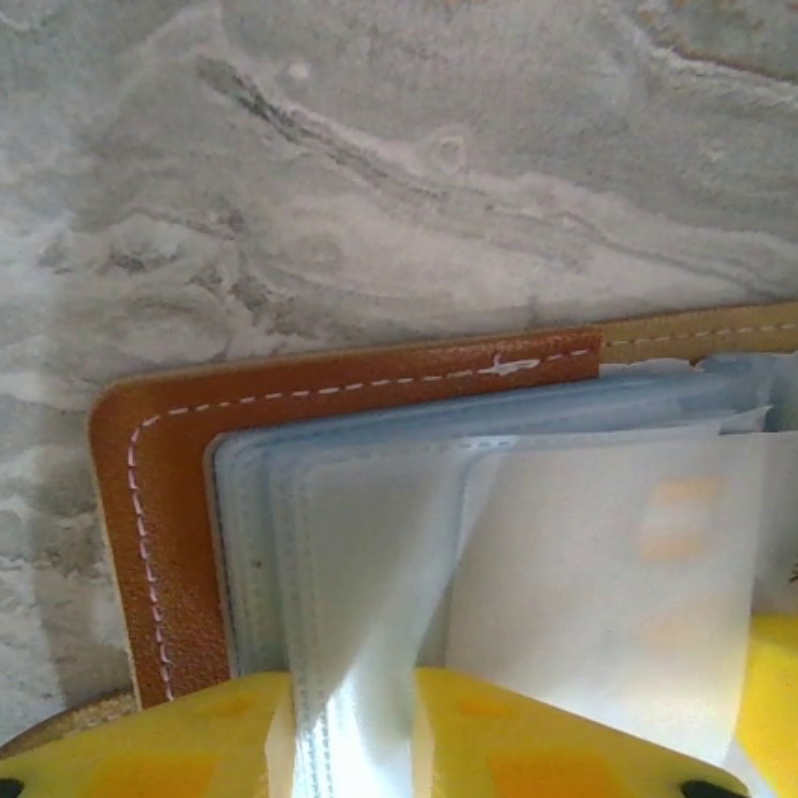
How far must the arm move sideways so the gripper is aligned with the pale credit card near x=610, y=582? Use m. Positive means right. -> 0.032
